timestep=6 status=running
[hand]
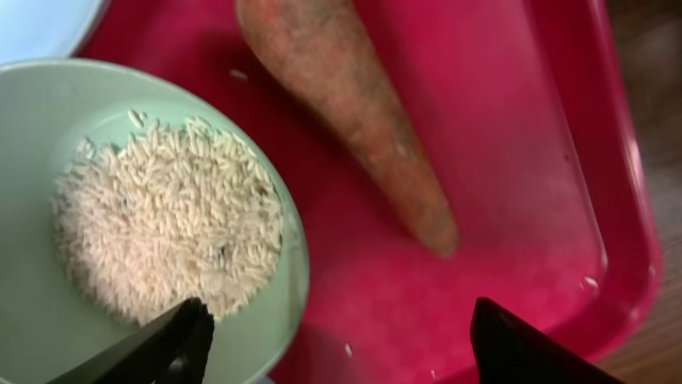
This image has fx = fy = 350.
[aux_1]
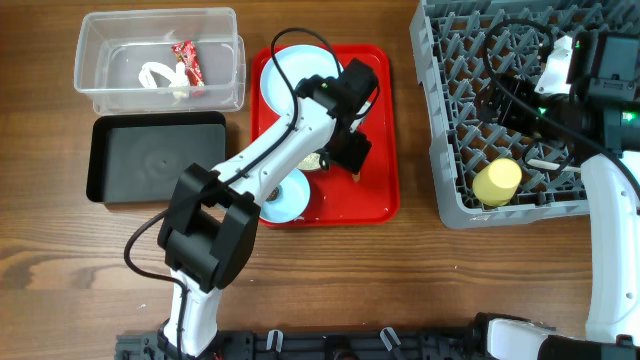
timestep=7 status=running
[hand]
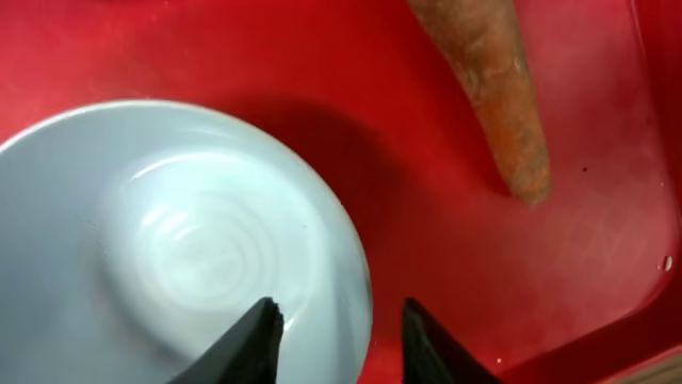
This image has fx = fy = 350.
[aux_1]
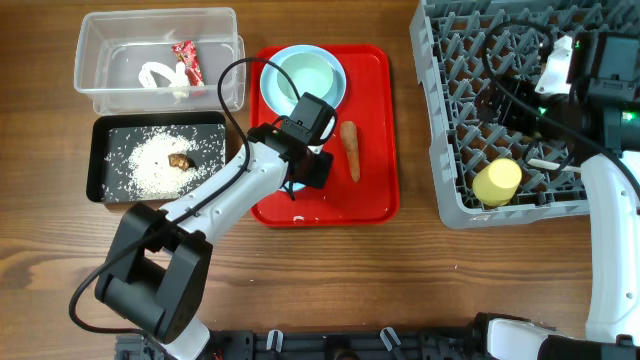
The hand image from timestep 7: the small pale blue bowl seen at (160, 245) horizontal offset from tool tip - left: 2.6 inches
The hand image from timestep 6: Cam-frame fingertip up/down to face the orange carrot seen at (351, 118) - up
